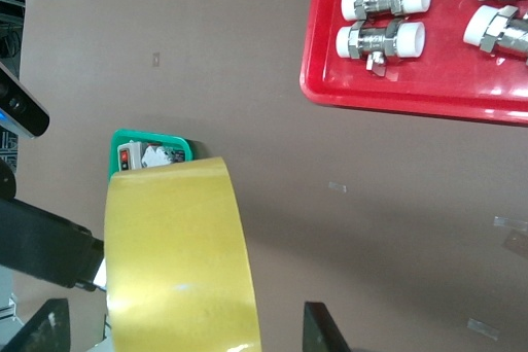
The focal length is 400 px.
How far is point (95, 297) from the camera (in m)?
1.045
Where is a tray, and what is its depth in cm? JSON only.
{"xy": [459, 81], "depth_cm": 47.5}
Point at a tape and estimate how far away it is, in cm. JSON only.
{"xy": [183, 312], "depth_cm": 15.0}
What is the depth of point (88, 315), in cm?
106.8
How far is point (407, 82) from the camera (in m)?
0.514
